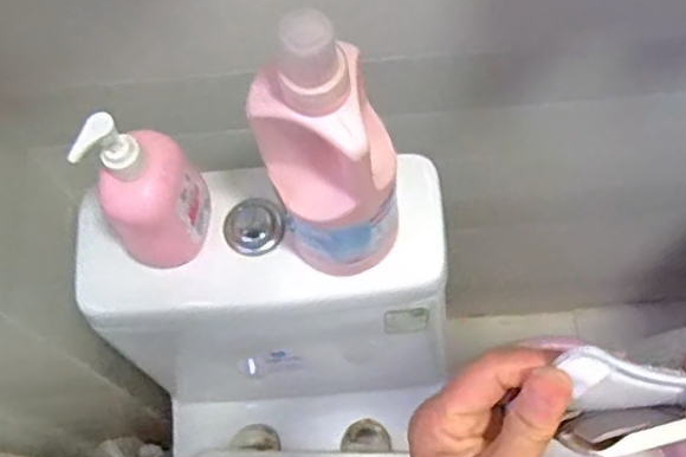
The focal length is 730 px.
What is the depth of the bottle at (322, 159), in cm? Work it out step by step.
Edge pixels: (283, 18), (369, 269)
True span ~ 19.7 cm
Span in pixels = sqrt((369 - 283)**2 + (269 - 18)**2) = 265 px
Depth = focal length * true span / span in pixels = 730 * 19.7 / 265 = 54.3 cm
